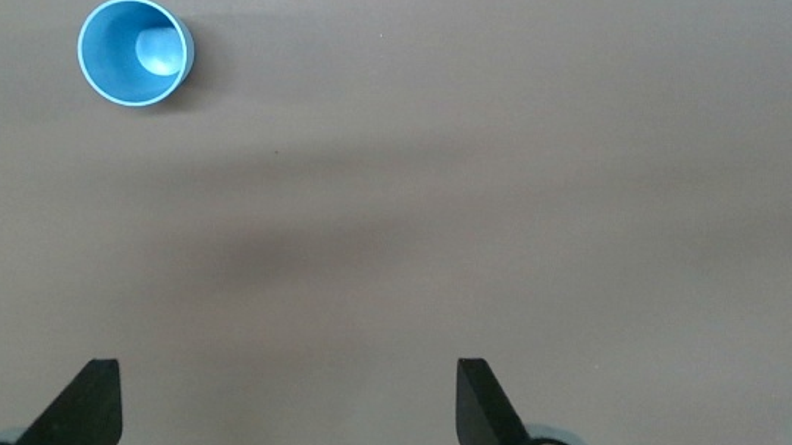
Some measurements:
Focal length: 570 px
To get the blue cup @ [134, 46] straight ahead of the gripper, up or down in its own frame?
up

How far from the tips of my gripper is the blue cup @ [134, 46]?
approx 0.414 meters

